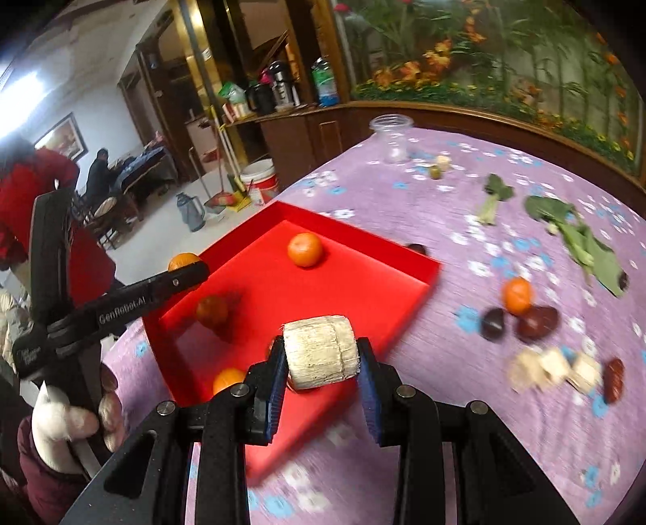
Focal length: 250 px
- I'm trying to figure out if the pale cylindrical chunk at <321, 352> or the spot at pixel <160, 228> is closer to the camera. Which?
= pale cylindrical chunk at <321, 352>
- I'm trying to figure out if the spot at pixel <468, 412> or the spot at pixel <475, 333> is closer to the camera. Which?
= spot at pixel <468, 412>
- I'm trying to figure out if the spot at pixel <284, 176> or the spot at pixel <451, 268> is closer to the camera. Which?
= spot at pixel <451, 268>
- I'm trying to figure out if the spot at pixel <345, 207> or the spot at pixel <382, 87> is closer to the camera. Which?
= spot at pixel <345, 207>
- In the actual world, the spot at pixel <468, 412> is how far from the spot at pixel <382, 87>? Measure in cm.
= 148.4
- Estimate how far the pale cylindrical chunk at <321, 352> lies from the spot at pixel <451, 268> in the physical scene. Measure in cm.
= 19.2
